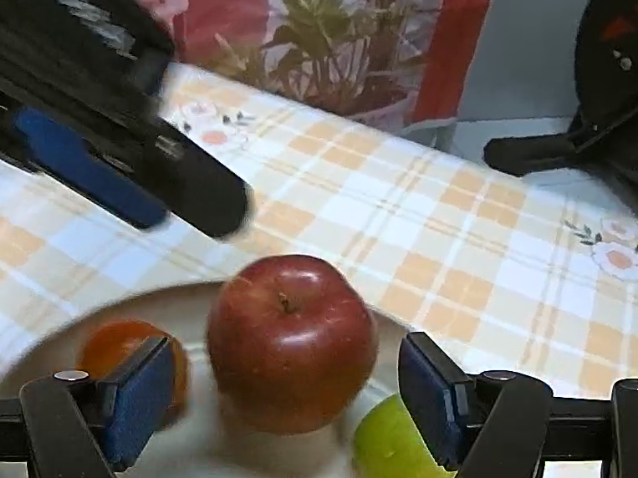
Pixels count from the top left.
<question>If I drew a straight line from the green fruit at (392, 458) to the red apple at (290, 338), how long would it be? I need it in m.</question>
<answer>Approximately 0.052 m.</answer>
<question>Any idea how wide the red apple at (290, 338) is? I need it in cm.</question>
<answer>Around 5.7 cm across.</answer>
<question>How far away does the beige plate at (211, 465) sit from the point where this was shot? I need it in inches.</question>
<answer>Looks like 8.3 in.</answer>
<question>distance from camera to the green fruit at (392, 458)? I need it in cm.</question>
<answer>The depth is 18.6 cm.</answer>
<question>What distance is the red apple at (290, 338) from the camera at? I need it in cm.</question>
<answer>Around 19.7 cm.</answer>
